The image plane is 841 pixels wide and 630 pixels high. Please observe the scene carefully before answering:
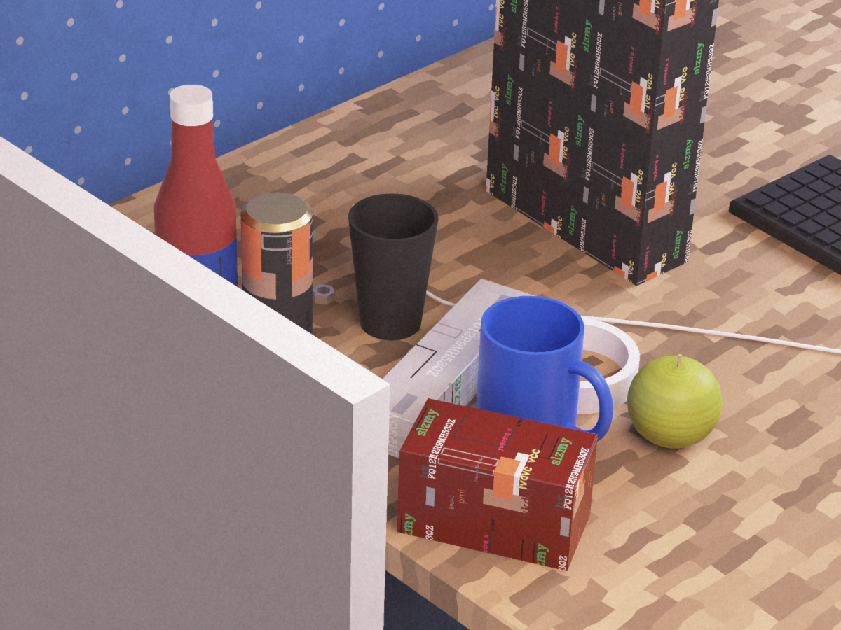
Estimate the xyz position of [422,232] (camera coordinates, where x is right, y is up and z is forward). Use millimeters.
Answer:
(2, 64, 1712)

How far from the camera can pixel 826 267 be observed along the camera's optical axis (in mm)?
1825

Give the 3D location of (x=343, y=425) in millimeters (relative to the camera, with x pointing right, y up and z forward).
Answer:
(-31, -44, 880)

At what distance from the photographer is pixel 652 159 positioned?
1.728 metres

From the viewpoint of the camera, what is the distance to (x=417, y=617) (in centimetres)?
266.5

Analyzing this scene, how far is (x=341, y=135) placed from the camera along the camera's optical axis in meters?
1.983

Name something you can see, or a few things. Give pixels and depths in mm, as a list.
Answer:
- box (496, 484): 1477 mm
- nut (323, 294): 1755 mm

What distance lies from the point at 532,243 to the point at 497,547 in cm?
40.2

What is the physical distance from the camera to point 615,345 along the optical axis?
169.7cm

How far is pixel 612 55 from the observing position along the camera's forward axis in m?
1.716

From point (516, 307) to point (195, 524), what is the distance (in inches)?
24.98

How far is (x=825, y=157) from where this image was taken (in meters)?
1.948

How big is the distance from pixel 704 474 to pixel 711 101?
565mm

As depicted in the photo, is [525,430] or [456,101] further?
[456,101]

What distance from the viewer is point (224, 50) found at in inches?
84.37

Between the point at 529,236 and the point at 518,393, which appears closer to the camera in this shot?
the point at 518,393

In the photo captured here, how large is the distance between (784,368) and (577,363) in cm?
22.8

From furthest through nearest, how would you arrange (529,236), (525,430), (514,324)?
(529,236) → (514,324) → (525,430)
